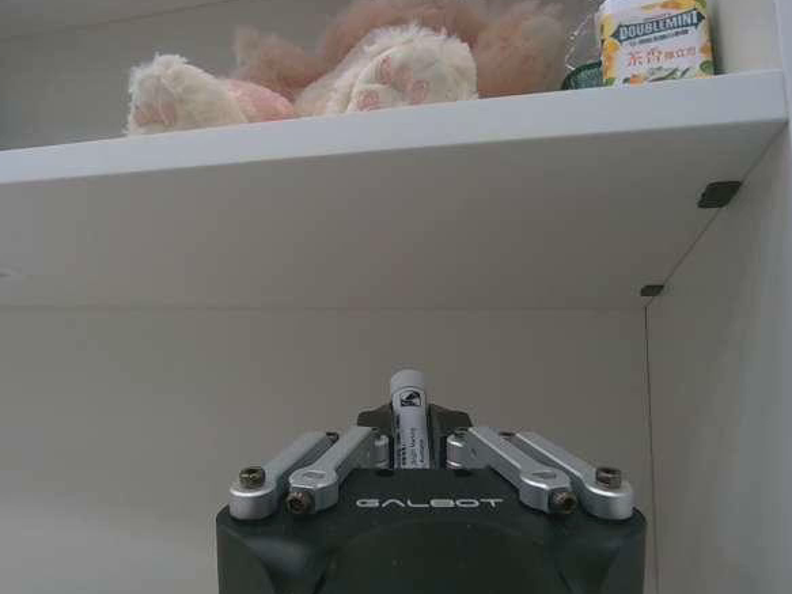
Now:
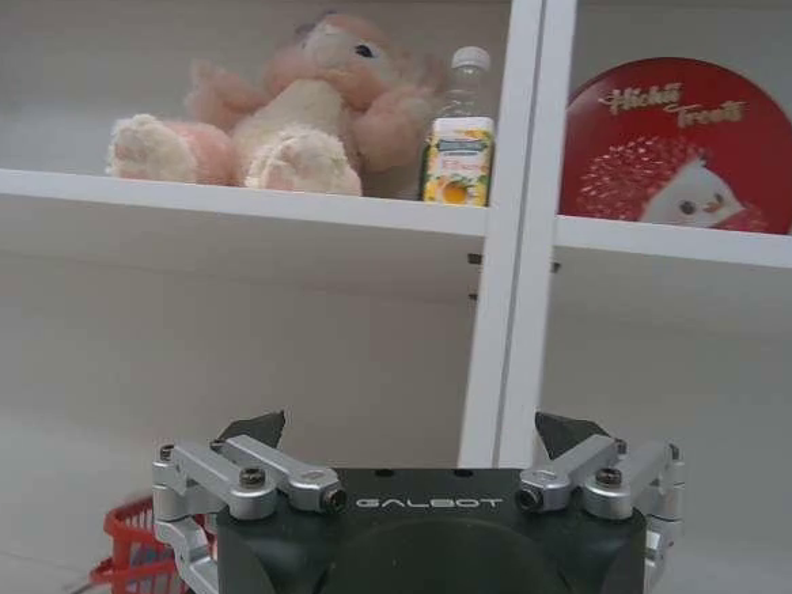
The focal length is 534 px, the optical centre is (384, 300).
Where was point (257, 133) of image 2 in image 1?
[326, 93]
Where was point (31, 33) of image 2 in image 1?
[64, 64]
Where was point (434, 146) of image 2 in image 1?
[609, 37]
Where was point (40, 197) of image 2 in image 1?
[27, 183]
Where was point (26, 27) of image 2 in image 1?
[59, 60]
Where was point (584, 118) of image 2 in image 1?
hidden
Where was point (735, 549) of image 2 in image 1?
out of view
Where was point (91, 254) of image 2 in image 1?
[129, 293]
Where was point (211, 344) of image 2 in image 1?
[282, 394]
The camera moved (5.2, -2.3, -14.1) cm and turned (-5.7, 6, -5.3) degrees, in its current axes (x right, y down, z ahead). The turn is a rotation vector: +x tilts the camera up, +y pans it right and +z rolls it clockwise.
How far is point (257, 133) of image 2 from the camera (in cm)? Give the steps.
In image 1: (326, 93)
Lens distortion: small
With the camera's turn undone = (326, 93) rotated by (5.7, -6, 5.3) degrees = (288, 18)
Parallax in y = 18 - 133 = -115 px
Pixels from centre = 18 - 300 = -282 px
Depth = (focal length * move down - pixels from centre * move ahead) / parallax = (534 * (-2.3) - (-282) * (-14.1)) / (-115) = (-1228.2 - 3976.2) / (-115) = -5204.4 / (-115) = 45.3 cm
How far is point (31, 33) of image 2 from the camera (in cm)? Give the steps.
In image 1: (64, 64)
Lens distortion: small
With the camera's turn undone = (64, 64) rotated by (5.7, -6, 5.3) degrees = (-9, -59)
Parallax in y = -59 - 33 = -92 px
Pixels from centre = -59 - 300 = -359 px
Depth = (focal length * move down - pixels from centre * move ahead) / parallax = (534 * (-2.3) - (-359) * (-14.1)) / (-92) = (-1228.2 - 5061.9) / (-92) = -6290.1 / (-92) = 68.4 cm
